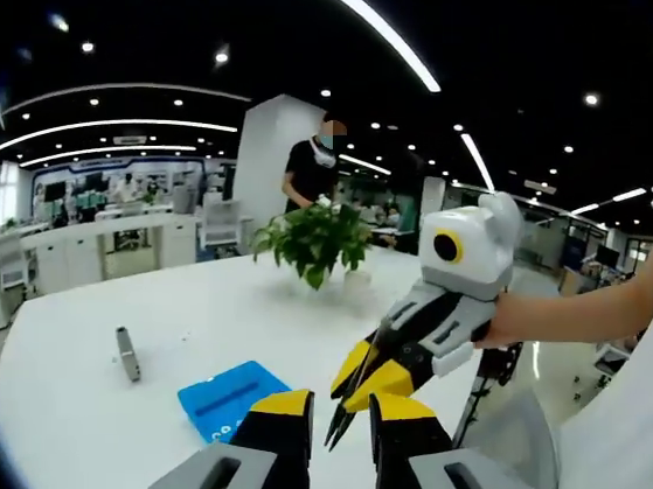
**Report the depth value at pixel (220,431). (Unit: centimetres) Roughly is fine.**
Around 28 cm

**depth check: pixel (242,266) vs pixel (182,149), which is farther**
Pixel (182,149)

**Is pixel (435,191) nearer the camera than pixel (173,385) is? Return a boolean.**
False

**What's the depth to pixel (326,427)? (Unit: centimetres) Roughly is fine.**
Around 33 cm

